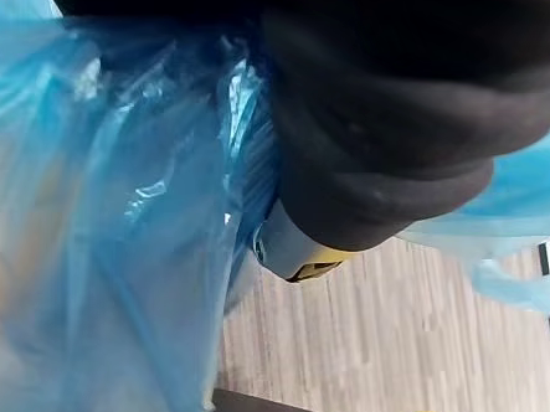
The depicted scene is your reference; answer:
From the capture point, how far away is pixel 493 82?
0.173 ft

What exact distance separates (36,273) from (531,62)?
4.97 inches

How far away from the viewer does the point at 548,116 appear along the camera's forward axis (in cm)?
5.8

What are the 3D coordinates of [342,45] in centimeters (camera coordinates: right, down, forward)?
(1.0, -2.5, 5.7)

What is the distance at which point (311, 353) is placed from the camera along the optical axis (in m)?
0.94

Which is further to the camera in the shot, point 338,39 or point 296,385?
point 296,385

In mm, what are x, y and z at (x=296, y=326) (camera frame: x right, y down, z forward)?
(51, 296, 915)

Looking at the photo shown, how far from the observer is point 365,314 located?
1.09 m

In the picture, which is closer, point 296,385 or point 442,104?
point 442,104

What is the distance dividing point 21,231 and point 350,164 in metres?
0.10

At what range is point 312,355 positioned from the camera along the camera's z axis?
0.94 meters

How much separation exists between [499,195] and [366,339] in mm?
1056

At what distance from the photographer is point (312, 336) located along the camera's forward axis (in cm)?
94.4

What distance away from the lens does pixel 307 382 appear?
91.7cm

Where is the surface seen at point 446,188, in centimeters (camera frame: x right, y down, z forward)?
(3.4, -0.4, 7.4)

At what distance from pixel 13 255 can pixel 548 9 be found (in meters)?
0.13

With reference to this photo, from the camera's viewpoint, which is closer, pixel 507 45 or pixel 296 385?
pixel 507 45

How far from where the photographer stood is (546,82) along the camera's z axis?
0.05 meters

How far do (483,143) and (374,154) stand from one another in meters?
0.02

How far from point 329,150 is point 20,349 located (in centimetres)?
10.7

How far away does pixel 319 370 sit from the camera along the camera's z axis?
94.9cm
